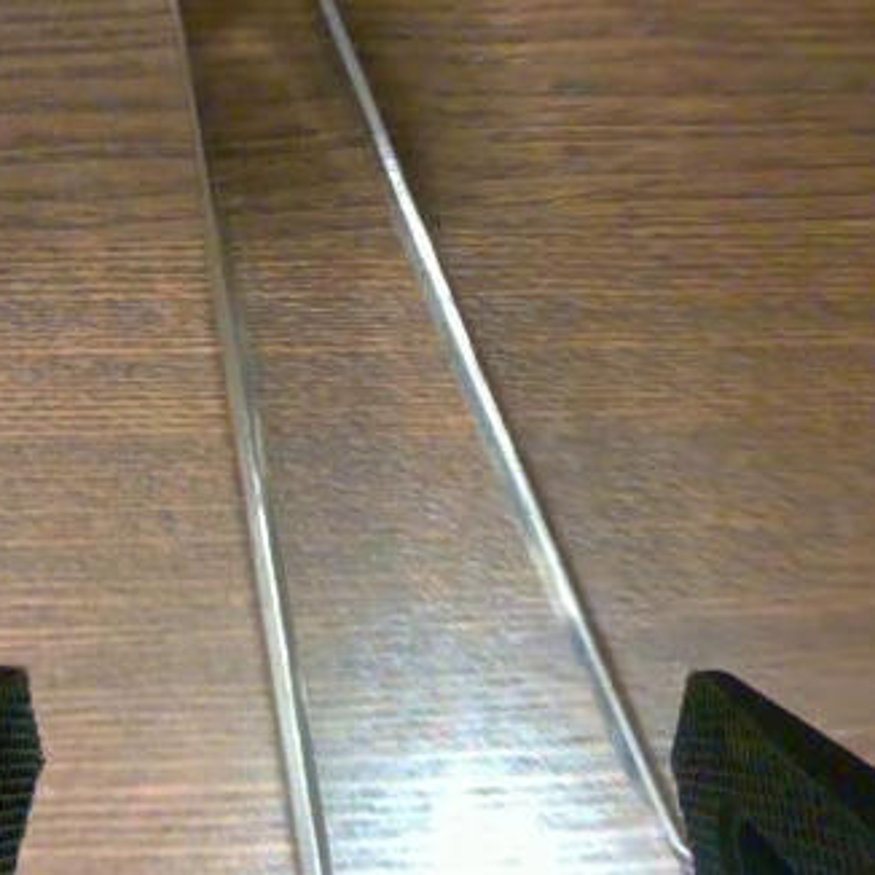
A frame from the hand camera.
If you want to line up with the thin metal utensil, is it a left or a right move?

right

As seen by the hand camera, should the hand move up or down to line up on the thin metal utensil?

down

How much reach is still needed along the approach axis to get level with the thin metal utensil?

roughly 5.5 cm

